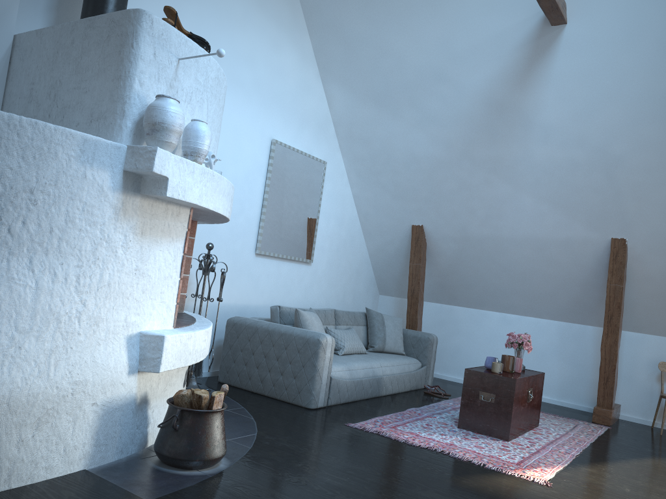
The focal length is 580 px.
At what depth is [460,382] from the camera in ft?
23.8

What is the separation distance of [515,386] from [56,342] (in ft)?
11.0

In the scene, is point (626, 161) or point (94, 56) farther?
point (626, 161)

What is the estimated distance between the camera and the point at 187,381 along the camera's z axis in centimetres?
372

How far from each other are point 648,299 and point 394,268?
9.72 feet

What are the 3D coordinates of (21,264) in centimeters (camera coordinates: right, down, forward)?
(-138, 6, 256)

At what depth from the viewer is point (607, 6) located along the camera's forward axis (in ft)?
15.4

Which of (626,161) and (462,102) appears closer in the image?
(626,161)

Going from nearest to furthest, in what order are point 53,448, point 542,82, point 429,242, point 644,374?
point 53,448 → point 542,82 → point 644,374 → point 429,242

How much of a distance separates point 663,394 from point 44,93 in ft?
20.0

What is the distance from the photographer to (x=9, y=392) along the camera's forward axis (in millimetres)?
2400

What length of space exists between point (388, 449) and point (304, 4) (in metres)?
4.58

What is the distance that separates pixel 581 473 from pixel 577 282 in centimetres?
285

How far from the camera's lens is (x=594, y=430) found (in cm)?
539

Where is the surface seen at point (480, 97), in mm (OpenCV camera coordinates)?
(1454, -1492, 5668)

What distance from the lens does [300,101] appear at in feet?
20.5

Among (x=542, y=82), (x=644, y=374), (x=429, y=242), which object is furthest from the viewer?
(x=429, y=242)

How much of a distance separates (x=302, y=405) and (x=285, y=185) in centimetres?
242

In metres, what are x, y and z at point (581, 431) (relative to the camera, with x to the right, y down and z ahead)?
(2.27, 1.66, 5.27)

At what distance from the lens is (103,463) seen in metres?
2.87

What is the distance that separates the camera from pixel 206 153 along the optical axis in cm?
319

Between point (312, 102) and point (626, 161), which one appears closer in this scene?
point (626, 161)

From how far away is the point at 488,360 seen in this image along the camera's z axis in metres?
4.90
